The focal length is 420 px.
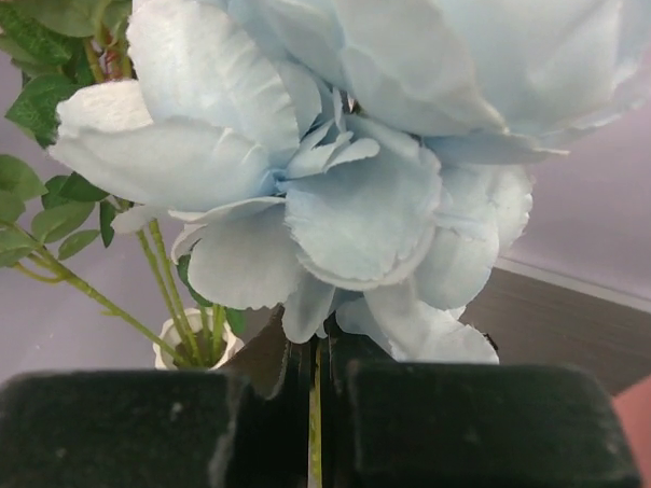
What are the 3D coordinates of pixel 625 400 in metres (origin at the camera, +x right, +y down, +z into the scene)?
(0.172, 0.090, 0.240)

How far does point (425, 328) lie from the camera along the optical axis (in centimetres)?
9.8

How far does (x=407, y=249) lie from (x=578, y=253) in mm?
685

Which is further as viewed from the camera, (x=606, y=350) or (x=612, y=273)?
(x=612, y=273)

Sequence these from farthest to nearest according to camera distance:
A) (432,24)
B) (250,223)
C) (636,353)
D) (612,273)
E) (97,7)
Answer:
(612,273) → (636,353) → (97,7) → (250,223) → (432,24)

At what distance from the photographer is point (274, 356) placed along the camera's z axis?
0.088 metres

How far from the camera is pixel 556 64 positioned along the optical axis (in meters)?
0.067

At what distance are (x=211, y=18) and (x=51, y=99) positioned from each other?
204 mm

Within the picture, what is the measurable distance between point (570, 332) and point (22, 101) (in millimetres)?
691

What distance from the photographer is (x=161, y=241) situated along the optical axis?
31.1 centimetres

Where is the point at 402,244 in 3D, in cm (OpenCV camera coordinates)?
(1.4, 0.0, 7.6)

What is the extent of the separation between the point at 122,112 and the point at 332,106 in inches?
1.52

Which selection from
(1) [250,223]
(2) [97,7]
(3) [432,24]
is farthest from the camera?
(2) [97,7]

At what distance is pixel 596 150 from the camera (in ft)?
1.716

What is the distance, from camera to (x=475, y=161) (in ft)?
0.275

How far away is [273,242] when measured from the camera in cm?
8.7

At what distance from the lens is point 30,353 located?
420 mm

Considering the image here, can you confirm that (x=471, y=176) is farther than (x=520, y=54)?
Yes

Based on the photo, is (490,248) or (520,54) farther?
(490,248)

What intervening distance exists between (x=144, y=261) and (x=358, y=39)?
0.536 m

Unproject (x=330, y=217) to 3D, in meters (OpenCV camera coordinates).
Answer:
(0.001, -0.005, 0.079)

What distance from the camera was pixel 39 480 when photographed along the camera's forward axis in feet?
0.094

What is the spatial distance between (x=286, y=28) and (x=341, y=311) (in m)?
0.062
